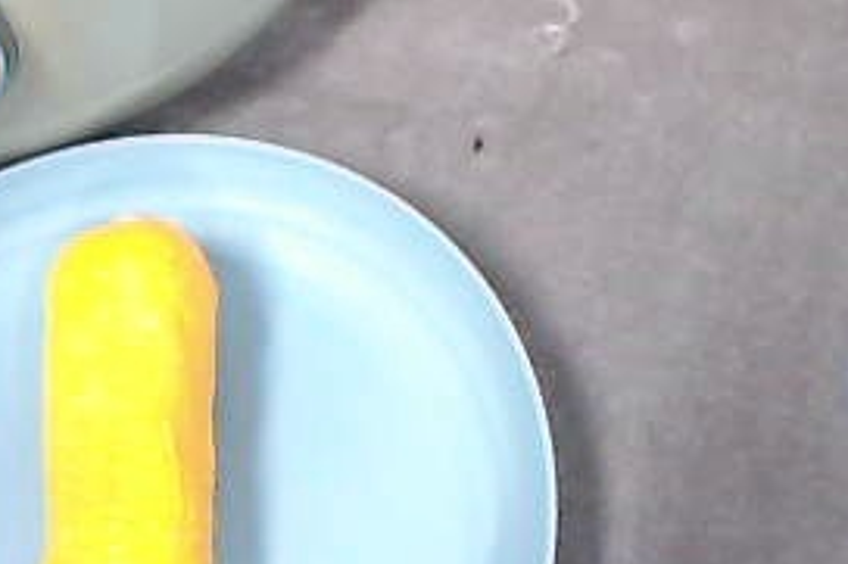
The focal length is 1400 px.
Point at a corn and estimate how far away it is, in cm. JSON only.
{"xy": [132, 297], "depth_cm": 33.1}
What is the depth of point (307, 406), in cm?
34.7
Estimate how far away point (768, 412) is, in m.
0.339
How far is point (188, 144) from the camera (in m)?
0.376
